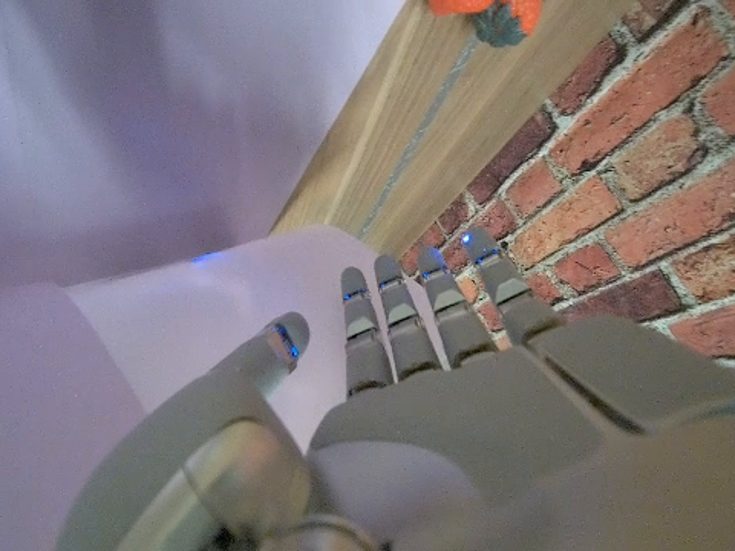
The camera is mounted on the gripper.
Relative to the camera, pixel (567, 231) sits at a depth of 21.3in.
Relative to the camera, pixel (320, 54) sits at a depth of 7.7in.
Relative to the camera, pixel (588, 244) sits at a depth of 20.5in.
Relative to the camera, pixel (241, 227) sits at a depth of 11.7in.
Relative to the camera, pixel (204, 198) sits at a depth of 9.3in.
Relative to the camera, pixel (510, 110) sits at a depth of 17.7in.
